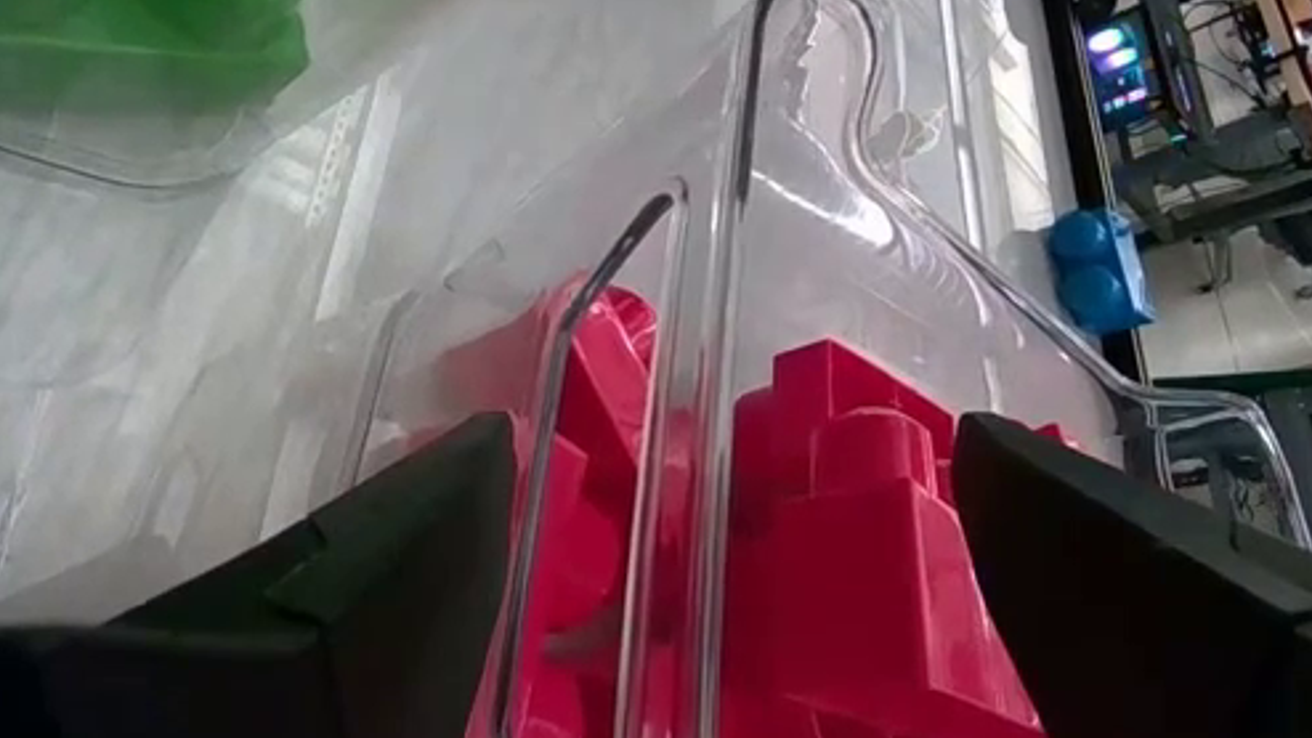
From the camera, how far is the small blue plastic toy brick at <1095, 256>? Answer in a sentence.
Along the camera's viewing axis, the small blue plastic toy brick at <1095, 256> is 479 mm out.
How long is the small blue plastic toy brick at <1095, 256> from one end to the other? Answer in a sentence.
The estimate for the length of the small blue plastic toy brick at <1095, 256> is 71 mm.
